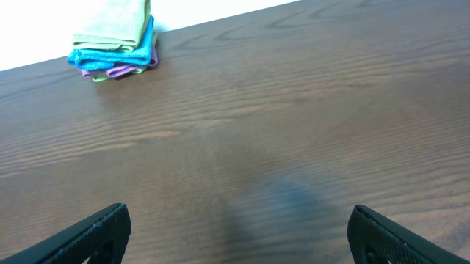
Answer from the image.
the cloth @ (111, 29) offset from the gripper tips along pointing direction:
34.5 cm
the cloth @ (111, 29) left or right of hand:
left
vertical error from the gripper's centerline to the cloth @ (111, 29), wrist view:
up: 5.3 cm
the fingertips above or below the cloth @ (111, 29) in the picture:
below
